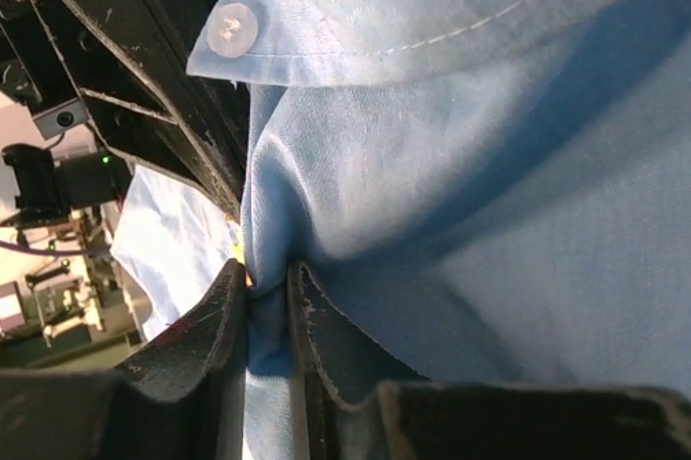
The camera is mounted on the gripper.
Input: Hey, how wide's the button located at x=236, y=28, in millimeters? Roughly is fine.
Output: 12 millimetres
